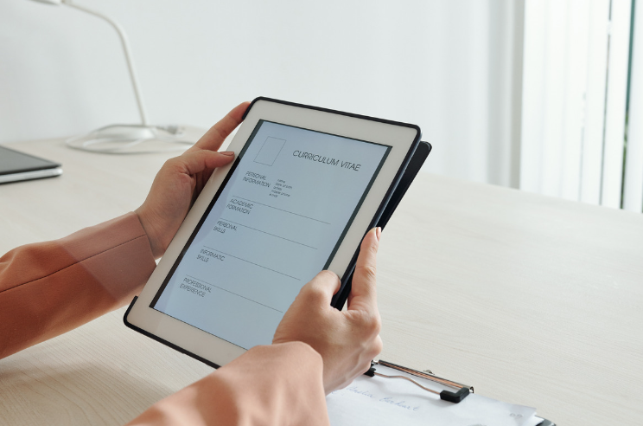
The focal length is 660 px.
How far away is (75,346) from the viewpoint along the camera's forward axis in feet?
2.13

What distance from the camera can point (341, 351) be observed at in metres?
0.47

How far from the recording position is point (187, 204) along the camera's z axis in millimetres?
659

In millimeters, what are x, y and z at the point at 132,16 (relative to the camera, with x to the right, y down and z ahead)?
(-522, -543, 1821)

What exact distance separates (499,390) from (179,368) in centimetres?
28

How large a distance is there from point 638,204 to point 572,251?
1792mm

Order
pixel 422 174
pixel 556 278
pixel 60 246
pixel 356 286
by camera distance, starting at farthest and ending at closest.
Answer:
pixel 422 174
pixel 556 278
pixel 60 246
pixel 356 286

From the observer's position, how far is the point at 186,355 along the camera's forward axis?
59cm

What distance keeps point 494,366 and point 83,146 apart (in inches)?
51.9

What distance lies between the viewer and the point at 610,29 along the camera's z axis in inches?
95.3

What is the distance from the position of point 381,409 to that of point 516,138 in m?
2.55

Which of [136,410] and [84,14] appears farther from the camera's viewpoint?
[84,14]

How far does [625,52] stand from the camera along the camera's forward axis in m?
2.39

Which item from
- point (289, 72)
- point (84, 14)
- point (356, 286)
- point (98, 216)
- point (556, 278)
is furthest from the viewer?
point (289, 72)

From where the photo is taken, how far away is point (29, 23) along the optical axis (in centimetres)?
166

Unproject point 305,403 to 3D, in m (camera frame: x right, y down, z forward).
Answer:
(-0.01, 0.13, 0.44)

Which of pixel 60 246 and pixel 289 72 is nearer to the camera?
pixel 60 246

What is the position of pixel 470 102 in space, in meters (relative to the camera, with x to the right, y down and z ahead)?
(0.62, -0.46, 2.74)

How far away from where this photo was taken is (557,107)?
2.73 metres

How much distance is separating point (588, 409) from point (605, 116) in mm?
2270

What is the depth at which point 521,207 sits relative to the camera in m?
1.08

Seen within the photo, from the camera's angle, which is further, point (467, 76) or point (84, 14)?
point (467, 76)

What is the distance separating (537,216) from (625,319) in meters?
0.38
